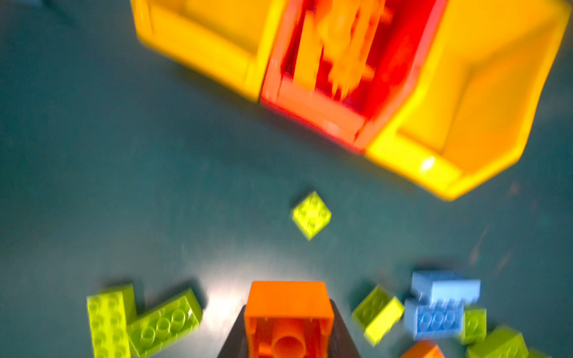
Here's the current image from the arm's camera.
Which way does the small green brick located at (504, 343) have to go in the picture to reach the lime green lego located at (311, 213)? Up or down?
Answer: up
Which direction, right or left, gets the lime green lego located at (311, 213) over to the small green brick located at (504, 343)?
Answer: right
The lime green lego located at (311, 213) stays put; if you carried the small green lego located at (474, 330) there, would you move it right or left across the image?
Answer: left
Up or down in the image: which way must the small lime brick located at (377, 313) move to reach the lime green lego located at (311, 213)?
Answer: up
Would the gripper, opening to 6 centimeters, be wide enough for the lime green lego located at (311, 213)?
Answer: yes
camera frame: the location of the small lime brick located at (377, 313) relative to the small green lego located at (474, 330), as left/right, up/down, forward/back distances? Report lengths in cm.
Answer: left by 13.5 centimeters, then up by 3.3 centimeters, then back by 2.5 centimeters
